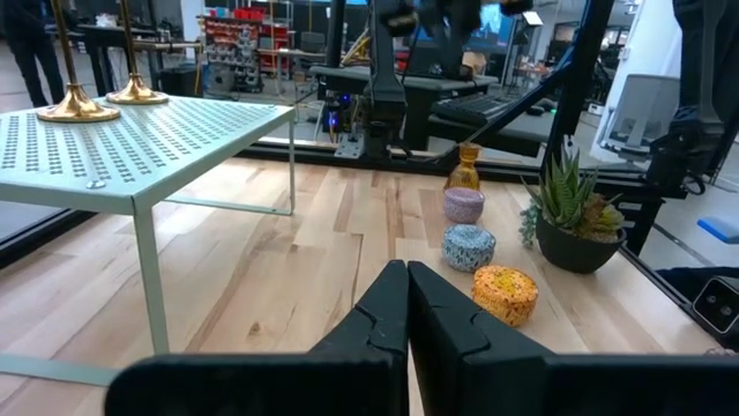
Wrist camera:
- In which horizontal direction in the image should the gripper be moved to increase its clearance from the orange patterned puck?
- Left.
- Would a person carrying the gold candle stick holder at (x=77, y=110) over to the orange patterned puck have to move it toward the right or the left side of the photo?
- Right.
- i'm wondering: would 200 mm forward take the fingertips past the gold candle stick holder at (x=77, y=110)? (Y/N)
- N.
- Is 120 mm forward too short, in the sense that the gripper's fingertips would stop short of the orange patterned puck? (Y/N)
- Y.
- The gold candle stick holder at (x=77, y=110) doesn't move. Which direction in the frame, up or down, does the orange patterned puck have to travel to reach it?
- Up.
